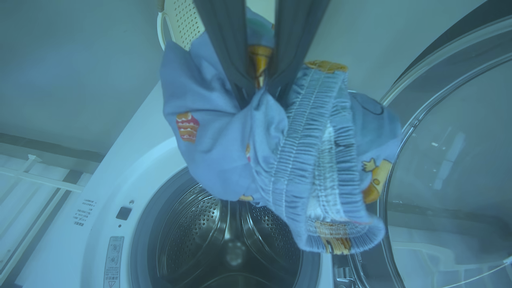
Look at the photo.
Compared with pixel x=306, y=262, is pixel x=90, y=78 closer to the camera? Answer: no
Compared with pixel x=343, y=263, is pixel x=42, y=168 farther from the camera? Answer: yes
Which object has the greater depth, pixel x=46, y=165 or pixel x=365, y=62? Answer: pixel x=46, y=165
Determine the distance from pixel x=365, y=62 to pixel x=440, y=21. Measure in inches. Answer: 6.4 inches
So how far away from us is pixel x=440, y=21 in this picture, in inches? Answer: 15.8 inches
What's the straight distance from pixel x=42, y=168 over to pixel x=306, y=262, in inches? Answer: 70.4 inches
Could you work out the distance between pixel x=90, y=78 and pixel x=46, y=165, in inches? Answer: 43.6 inches
